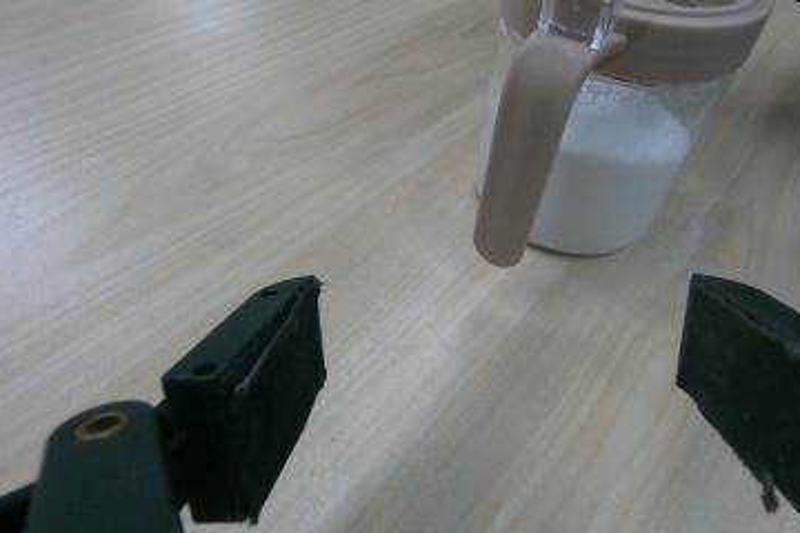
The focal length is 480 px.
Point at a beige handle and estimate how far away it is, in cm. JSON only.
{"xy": [554, 61], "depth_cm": 11.3}
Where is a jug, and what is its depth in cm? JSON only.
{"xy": [612, 72], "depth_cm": 13.0}
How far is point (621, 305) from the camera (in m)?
0.180
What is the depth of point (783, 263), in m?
0.204
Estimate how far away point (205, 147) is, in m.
0.213
